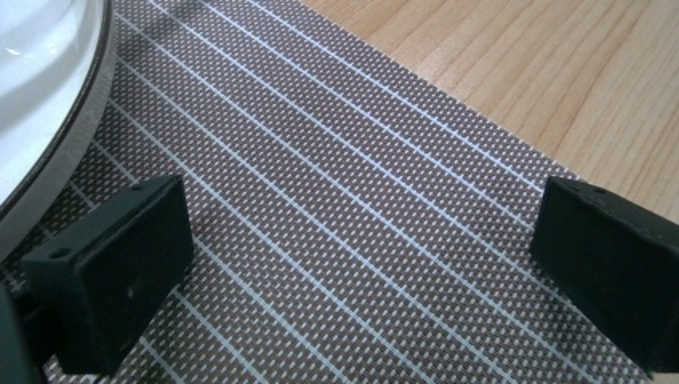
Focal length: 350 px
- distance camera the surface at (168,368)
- 83 mm
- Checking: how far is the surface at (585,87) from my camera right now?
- 121 mm
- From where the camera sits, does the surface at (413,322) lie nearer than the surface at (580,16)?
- yes
